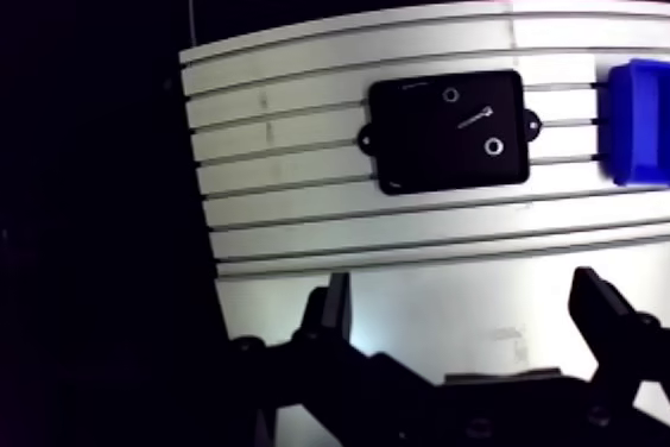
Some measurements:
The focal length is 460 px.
true width of the black tray (m)	0.15
distance from the table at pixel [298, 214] to the washer at pixel [493, 149] (m)	0.28
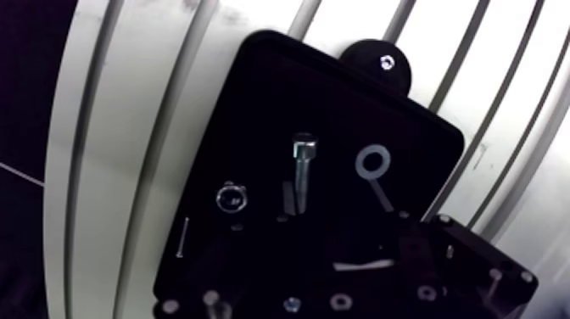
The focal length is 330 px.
true width of the nut (m)	0.02
distance from the black tray at pixel [271, 94] to the nut at pixel [230, 199] (m)	0.07
